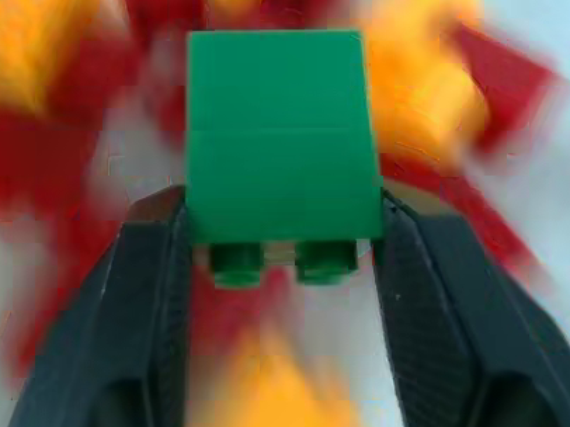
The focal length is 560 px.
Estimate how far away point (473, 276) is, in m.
0.066
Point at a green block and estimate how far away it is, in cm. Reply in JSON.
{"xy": [280, 138], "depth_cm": 9.1}
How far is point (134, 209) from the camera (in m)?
0.087
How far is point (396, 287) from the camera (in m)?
0.081
